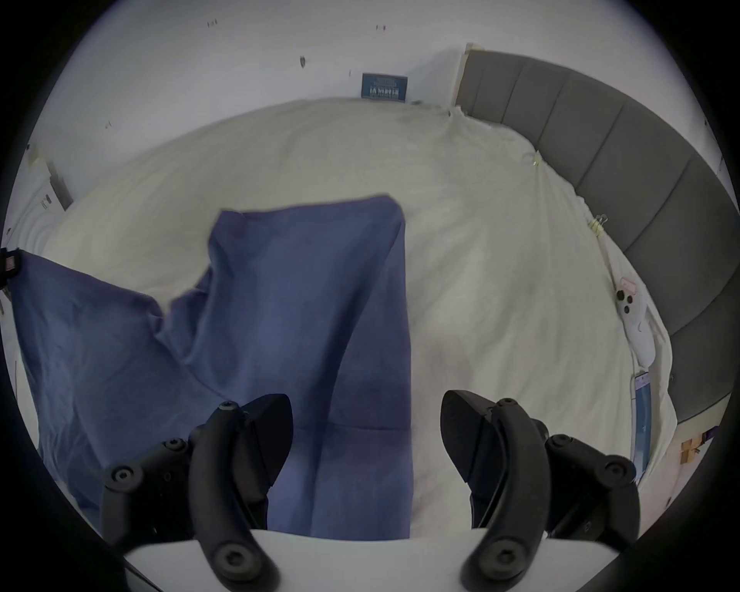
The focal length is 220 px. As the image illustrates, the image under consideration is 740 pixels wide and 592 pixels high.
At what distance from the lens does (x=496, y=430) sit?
0.062 meters

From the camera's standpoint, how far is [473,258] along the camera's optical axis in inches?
6.85

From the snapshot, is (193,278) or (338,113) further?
(338,113)

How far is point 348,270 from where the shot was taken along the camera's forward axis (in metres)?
0.158

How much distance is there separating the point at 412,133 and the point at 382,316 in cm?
36.9

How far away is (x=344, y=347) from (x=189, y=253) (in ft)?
0.577

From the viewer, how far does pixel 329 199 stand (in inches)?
8.03

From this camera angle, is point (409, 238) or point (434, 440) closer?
point (434, 440)

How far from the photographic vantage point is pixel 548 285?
0.167 meters

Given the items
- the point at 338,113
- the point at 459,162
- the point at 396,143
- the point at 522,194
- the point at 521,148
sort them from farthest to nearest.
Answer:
the point at 338,113 → the point at 521,148 → the point at 396,143 → the point at 459,162 → the point at 522,194

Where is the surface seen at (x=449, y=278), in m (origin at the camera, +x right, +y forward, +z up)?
(0.061, 0.163, 0.014)

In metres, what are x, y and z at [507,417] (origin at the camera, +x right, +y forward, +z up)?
(0.052, 0.064, -0.046)

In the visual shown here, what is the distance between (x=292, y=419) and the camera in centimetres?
10.6

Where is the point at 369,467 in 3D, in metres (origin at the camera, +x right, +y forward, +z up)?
(-0.001, 0.101, -0.098)

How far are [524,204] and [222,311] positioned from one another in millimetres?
350

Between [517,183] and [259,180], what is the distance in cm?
36.3

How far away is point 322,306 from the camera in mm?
143

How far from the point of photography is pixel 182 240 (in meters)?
0.169

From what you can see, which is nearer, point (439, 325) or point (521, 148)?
point (439, 325)

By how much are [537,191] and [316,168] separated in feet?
1.073

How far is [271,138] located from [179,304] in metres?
0.344

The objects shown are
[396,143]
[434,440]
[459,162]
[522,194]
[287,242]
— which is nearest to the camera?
[434,440]

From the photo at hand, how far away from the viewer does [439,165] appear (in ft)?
0.845
